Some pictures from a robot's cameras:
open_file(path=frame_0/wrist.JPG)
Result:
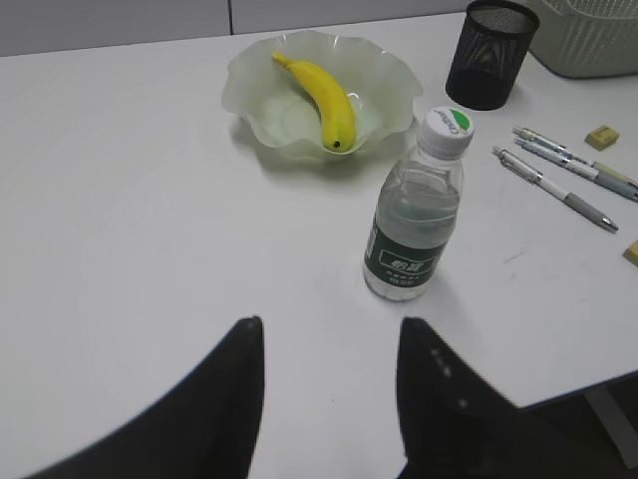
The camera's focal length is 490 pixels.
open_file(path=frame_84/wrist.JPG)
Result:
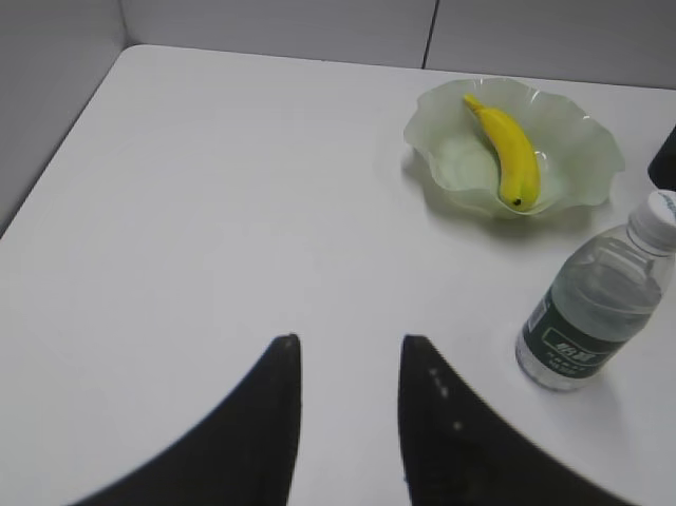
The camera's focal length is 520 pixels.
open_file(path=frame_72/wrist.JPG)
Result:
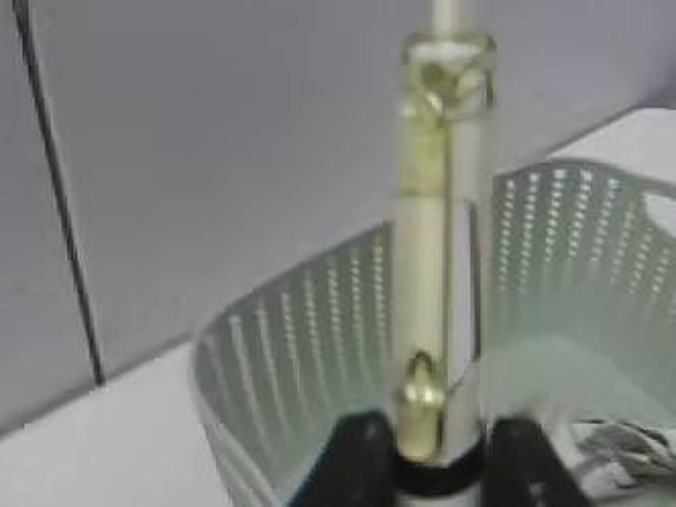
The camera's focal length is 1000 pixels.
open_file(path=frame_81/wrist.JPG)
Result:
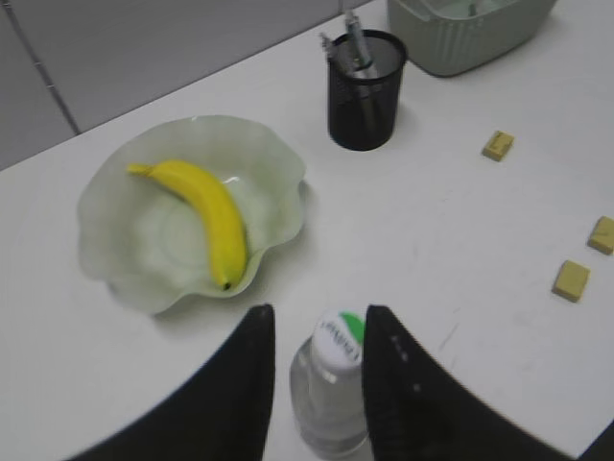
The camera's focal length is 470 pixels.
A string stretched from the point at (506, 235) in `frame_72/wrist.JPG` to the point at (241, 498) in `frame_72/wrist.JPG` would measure 7 inches.
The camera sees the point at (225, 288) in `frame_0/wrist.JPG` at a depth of 16 inches.
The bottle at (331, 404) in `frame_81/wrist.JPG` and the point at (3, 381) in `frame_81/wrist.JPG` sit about 12 inches from each other.
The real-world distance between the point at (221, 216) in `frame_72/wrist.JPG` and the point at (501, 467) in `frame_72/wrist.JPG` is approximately 14 inches.
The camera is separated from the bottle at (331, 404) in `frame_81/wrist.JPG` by 10 inches.
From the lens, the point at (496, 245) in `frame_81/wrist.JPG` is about 18 inches away.
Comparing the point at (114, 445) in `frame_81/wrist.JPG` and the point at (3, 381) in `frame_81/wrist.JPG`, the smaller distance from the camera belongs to the point at (114, 445) in `frame_81/wrist.JPG`.
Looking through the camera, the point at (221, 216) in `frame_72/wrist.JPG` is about 17 inches away.
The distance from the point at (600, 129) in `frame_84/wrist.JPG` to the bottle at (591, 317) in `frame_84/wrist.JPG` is 12 inches.
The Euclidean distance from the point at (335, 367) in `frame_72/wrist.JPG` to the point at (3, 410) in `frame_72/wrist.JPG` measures 5 inches.
